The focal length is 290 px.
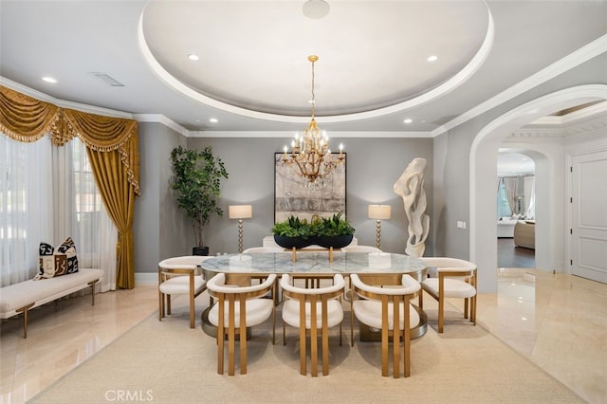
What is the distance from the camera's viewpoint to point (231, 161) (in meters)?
5.76

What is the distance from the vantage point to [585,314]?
358 cm

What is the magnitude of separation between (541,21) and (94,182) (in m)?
5.40

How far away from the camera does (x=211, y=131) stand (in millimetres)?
5680

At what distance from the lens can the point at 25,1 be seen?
6.59 ft

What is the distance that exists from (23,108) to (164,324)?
115 inches

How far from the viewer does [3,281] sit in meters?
3.26

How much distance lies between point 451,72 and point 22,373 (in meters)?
5.07

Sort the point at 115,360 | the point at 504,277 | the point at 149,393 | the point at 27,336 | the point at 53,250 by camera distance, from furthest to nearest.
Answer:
the point at 504,277 → the point at 53,250 → the point at 27,336 → the point at 115,360 → the point at 149,393

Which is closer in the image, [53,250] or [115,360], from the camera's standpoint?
[115,360]

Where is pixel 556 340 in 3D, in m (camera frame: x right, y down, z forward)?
(2.49, 1.37, 2.90)

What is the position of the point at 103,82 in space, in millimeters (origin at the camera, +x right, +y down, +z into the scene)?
(-2273, -1355, 3354)

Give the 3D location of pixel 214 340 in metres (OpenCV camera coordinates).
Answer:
(-0.88, 1.38, 2.92)

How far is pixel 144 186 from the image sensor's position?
471 centimetres

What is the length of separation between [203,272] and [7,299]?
1.91 m

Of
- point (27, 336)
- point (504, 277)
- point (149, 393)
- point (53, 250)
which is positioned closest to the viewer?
point (149, 393)

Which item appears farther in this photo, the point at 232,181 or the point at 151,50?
the point at 232,181

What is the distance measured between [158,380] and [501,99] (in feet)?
15.5

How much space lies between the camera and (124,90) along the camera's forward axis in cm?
358

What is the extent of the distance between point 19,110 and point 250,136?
3266 millimetres

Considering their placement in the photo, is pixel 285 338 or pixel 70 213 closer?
pixel 285 338

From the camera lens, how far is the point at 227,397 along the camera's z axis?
2084mm

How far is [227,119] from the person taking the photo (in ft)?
16.1
